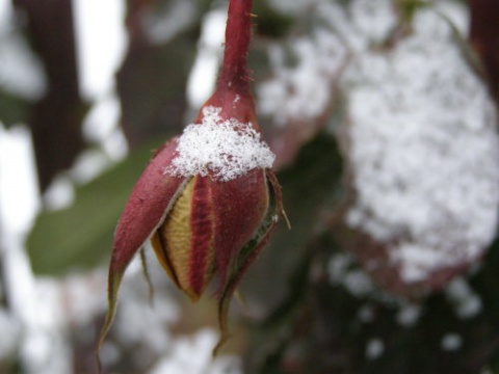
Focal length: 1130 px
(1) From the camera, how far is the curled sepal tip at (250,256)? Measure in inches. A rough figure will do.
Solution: approximately 5 in
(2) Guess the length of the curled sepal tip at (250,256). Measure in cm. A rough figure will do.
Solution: approximately 2 cm
